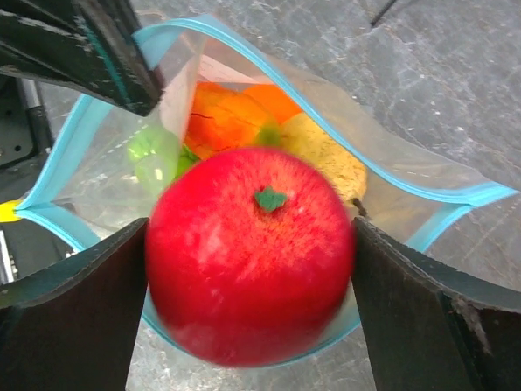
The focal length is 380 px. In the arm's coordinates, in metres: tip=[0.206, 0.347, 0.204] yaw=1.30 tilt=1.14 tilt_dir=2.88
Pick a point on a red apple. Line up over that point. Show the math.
Red apple: pixel (248, 253)
Where the gripper would land: (249, 224)
Error right in the picture: about 0.001 m
Error up in the picture: about -0.013 m
Picture right, in the arm's axes = (cos(yaw), sin(yaw)) = (cos(1.30), sin(1.30)) = (0.267, 0.964)
Picture up, in the arm's axes = (-sin(yaw), cos(yaw)) = (-0.964, 0.267)
Move = error right * picture right + error up * picture up = 0.001 * (0.267, 0.964) + (-0.013) * (-0.964, 0.267) = (0.013, -0.003) m
Target = tip + move = (0.206, 0.347) + (0.013, -0.003) = (0.219, 0.344) m
Distance to move = sqrt(0.013^2 + (-0.003)^2) = 0.013 m
Lined up before the move (within 0.02 m)? 0.013 < 0.02, so yes
